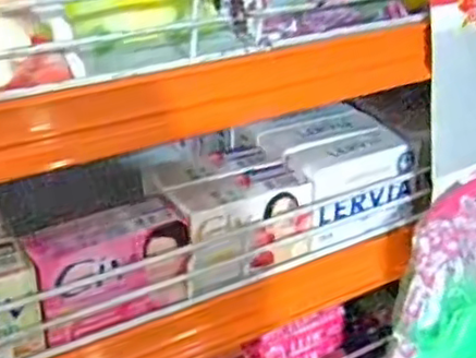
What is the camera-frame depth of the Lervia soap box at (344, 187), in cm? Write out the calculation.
Edges: (312, 195), (415, 166)
Physical size across the view ≈ 7.6 cm
Size in the image = sqrt((415 - 312)^2 + (195 - 166)^2) = 107 px
Focal length ≈ 700 px
Depth = focal length * physical size / size in the image = 700 * 7.6 / 107 = 49.7 cm
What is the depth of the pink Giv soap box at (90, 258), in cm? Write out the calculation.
Edges: (38, 287), (190, 240)
Physical size across the view ≈ 9.3 cm
Size in the image = sqrt((190 - 38)^2 + (287 - 240)^2) = 159 px
Depth = focal length * physical size / size in the image = 700 * 9.3 / 159 = 40.9 cm
